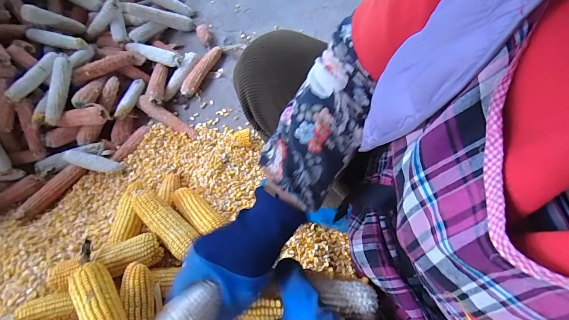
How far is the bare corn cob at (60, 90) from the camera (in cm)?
81.0
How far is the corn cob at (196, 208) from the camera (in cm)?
68.9
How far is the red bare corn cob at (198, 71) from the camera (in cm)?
97.4
